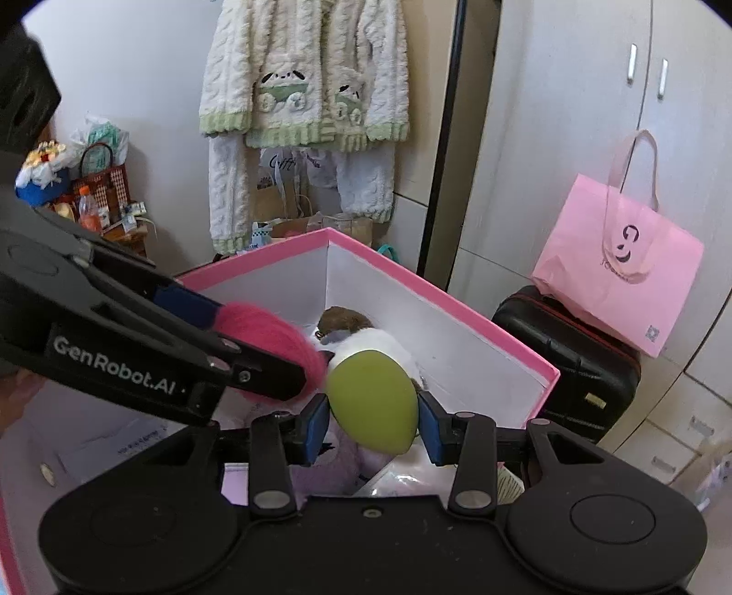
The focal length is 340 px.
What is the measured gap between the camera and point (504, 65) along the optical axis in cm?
47.3

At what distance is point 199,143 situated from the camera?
875 millimetres

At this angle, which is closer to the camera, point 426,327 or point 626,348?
point 426,327

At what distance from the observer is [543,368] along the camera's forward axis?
0.459ft

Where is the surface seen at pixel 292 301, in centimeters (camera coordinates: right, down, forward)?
(-5.3, -1.5, 22.6)

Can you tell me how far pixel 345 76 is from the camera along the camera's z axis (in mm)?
570

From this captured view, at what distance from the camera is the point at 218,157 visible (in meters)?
0.575

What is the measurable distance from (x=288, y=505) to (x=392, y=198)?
0.886 m

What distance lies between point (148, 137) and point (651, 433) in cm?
155.5

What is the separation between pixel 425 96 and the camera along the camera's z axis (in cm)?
65.8

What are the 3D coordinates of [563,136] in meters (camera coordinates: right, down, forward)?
(0.345, -0.335, 0.469)

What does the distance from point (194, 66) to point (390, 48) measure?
617mm

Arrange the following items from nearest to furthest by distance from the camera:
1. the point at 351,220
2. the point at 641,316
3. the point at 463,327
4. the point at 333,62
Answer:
1. the point at 463,327
2. the point at 641,316
3. the point at 333,62
4. the point at 351,220

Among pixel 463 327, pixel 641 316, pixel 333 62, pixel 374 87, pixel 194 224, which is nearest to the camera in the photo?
pixel 463 327

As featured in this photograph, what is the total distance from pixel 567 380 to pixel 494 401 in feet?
1.294

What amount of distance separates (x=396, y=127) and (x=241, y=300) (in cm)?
63.3

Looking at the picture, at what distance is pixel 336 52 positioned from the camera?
52.8 centimetres

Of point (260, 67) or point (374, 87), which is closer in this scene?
point (260, 67)

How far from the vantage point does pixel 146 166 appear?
0.793 metres

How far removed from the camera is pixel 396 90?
23.80 inches

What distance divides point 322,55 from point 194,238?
2.563 feet

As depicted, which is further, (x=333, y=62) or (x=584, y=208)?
(x=333, y=62)

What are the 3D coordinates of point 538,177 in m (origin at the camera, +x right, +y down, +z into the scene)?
(0.309, -0.271, 0.533)
